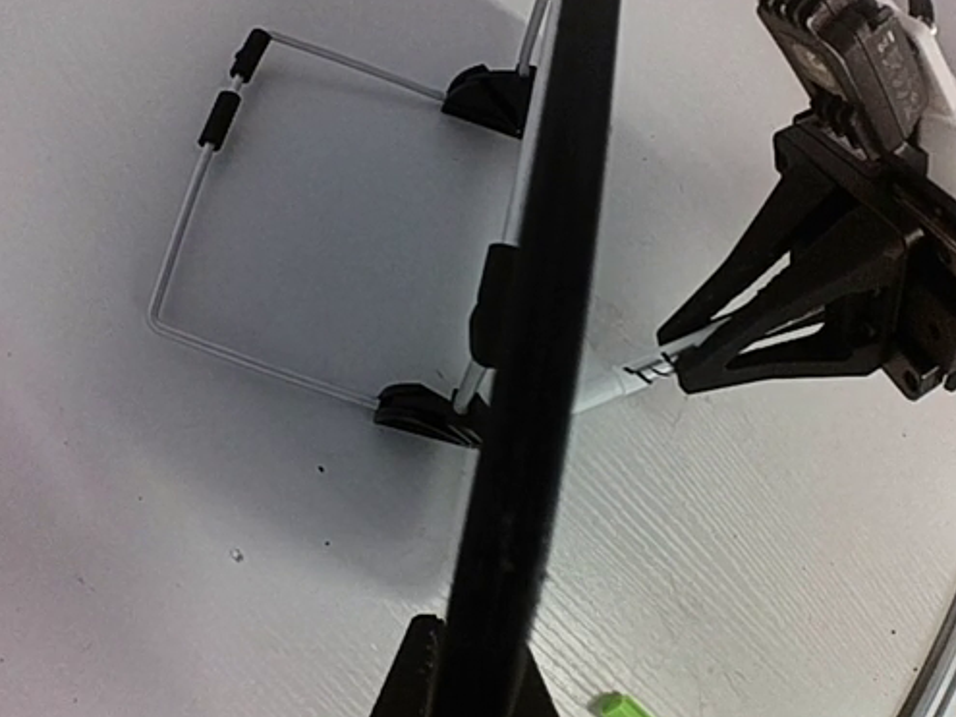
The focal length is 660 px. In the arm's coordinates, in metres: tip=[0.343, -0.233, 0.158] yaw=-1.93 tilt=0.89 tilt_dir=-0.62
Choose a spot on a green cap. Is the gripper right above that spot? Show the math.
Green cap: at (617, 710)
Going straight down, the gripper lands at: (347, 592)
Offset right in the picture ≈ 0.113 m
Offset up in the picture ≈ -0.055 m
Picture right, in the arm's axes = (cos(yaw), sin(yaw)) = (cos(-1.93), sin(-1.93)) = (-0.352, -0.936)
Picture up, in the arm's axes = (-sin(yaw), cos(yaw)) = (0.936, -0.352)
Move = offset right × picture right + offset up × picture up = 0.113 × (-0.352, -0.936) + (-0.055) × (0.936, -0.352) = (-0.091, -0.086) m
Goal = tip + move = (0.343, -0.233) + (-0.091, -0.086) = (0.252, -0.319) m
Length of the move = √((-0.091)² + (-0.086)²) = 0.125 m
Lined up (within 0.02 m)? 0.125 ≥ 0.02, so no
